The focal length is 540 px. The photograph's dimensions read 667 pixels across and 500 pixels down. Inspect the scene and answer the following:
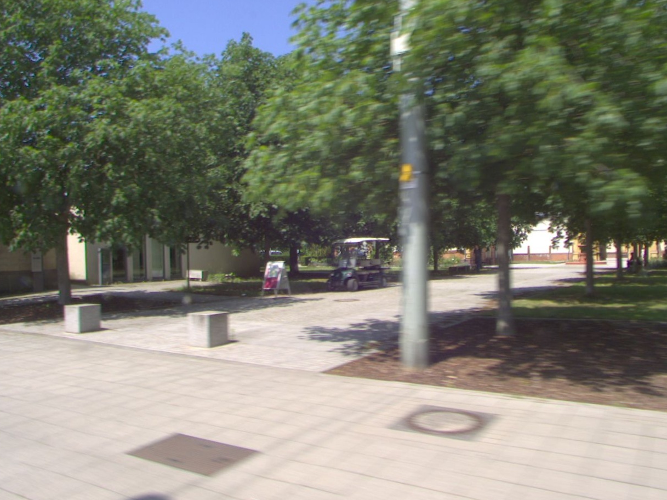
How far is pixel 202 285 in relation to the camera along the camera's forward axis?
72.1 feet

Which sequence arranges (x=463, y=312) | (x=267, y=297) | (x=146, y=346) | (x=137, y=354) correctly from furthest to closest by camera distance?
(x=267, y=297)
(x=463, y=312)
(x=146, y=346)
(x=137, y=354)

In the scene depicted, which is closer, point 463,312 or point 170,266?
point 463,312

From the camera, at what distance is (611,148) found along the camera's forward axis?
16.8 feet

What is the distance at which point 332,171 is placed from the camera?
7042 millimetres

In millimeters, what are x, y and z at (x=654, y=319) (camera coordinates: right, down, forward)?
(6018, 1243, 9827)

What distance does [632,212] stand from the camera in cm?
530

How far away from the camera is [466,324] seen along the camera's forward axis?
10443mm

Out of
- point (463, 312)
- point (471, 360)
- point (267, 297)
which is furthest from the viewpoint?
point (267, 297)

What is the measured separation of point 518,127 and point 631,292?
14.4 meters

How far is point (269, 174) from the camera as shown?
8044 mm

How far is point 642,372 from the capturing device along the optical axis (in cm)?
596

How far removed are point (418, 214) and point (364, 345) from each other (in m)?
2.55

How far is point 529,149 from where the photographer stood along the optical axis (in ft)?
18.5

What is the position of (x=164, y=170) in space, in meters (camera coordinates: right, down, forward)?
(-4.12, -1.87, 13.37)

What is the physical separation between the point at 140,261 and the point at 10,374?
18.8 m

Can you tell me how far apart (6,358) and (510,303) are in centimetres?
737

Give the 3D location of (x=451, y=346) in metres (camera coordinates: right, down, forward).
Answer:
(1.74, 1.37, 7.84)

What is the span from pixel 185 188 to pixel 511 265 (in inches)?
315

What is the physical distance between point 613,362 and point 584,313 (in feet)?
16.4

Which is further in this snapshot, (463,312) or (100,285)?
(100,285)

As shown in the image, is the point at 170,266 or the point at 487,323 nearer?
the point at 487,323

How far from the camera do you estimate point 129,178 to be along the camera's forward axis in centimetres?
1240
